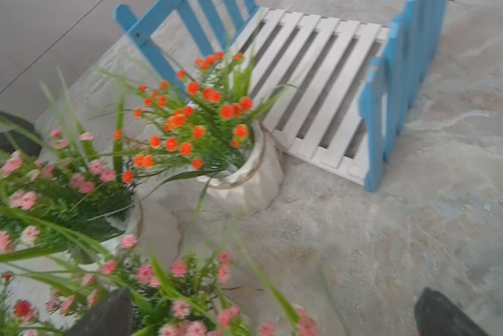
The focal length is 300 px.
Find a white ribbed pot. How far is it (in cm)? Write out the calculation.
Location: (246, 190)
Edges: (228, 210), (275, 144)
Span in pixels = sqrt((275 - 228)^2 + (210 - 144)^2) = 81 px
Real span ≈ 8.3 cm
Distance = focal length * real span / span in pixels = 300 * 8.3 / 81 = 30.7 cm
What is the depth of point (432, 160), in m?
0.323
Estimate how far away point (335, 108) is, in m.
0.385
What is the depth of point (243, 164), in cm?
29.2
